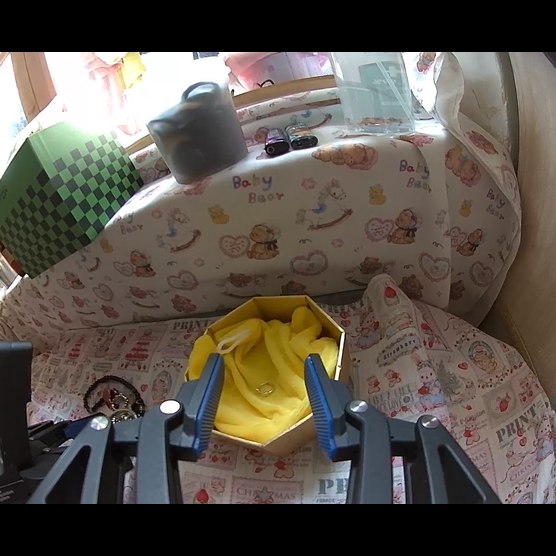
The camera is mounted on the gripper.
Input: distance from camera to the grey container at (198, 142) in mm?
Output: 176 millimeters
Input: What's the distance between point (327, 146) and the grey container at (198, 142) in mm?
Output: 104 millimeters
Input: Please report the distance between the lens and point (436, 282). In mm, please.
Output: 207 millimeters
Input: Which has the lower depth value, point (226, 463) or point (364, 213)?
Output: point (226, 463)
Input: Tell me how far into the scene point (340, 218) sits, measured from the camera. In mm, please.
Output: 198 millimeters
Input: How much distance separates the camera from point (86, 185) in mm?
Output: 178 millimeters
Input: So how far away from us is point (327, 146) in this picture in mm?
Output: 169 millimeters
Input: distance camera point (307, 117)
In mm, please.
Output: 232 millimeters
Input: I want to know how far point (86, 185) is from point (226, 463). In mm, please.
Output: 283 millimeters
